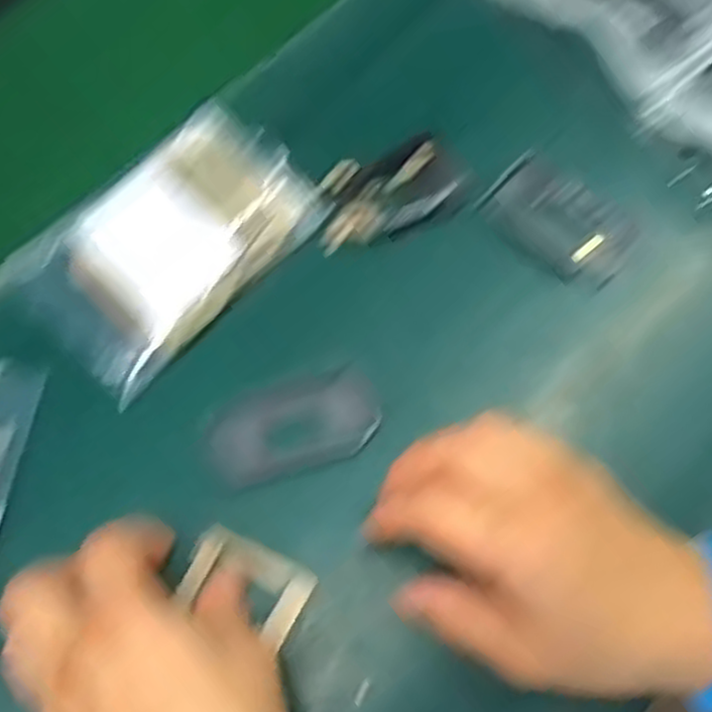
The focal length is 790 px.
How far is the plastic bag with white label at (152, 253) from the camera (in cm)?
37.6
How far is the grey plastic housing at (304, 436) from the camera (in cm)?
36.5
